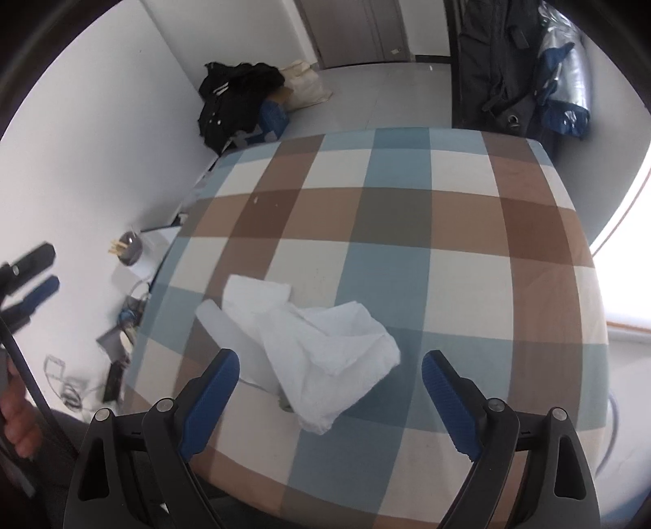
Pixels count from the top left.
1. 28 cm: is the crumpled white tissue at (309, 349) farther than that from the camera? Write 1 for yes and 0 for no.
0
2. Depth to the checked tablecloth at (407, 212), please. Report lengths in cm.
19.6
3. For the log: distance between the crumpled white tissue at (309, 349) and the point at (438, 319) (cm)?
8.5
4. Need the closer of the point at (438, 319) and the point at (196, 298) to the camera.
point at (438, 319)
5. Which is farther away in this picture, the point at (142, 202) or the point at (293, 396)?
point at (142, 202)
